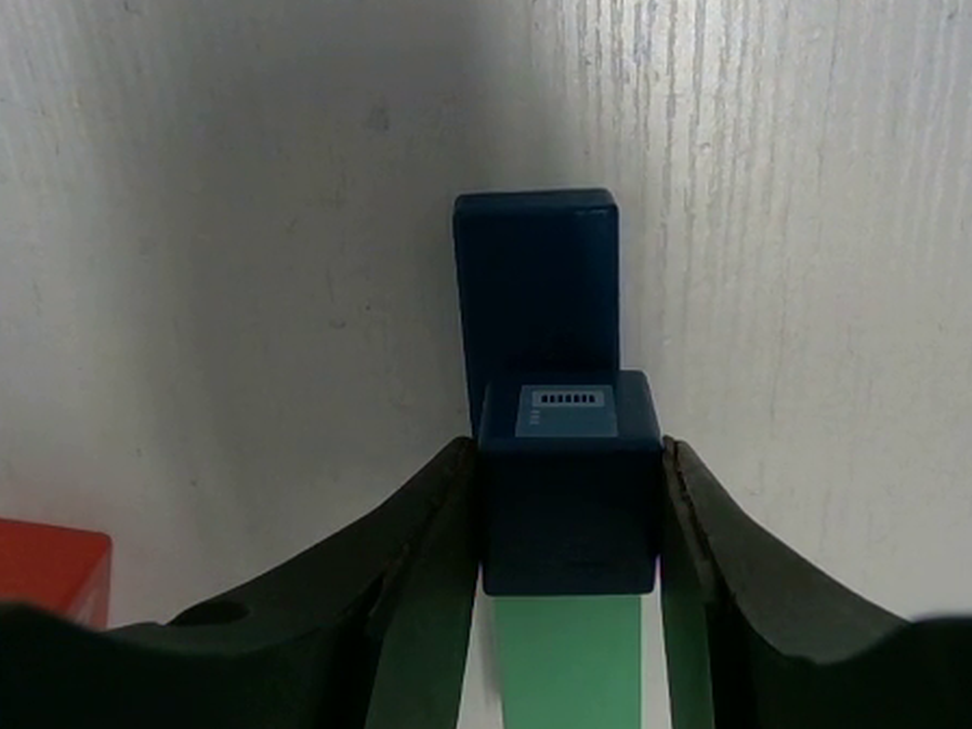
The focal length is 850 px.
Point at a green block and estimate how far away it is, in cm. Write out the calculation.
Position in the image: (568, 647)
Opposite edges: (502, 696), (639, 694)
Span in pixels = √((639 − 502)² + (696 − 694)²) = 137 px
Actual span ≈ 2.9 cm
Depth = focal length × actual span / span in pixels = 850 × 2.9 / 137 = 18.0 cm
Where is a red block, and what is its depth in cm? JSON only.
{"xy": [53, 567], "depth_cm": 16.9}
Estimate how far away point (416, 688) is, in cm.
8.9
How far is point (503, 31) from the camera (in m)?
0.150
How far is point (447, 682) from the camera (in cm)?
10.3
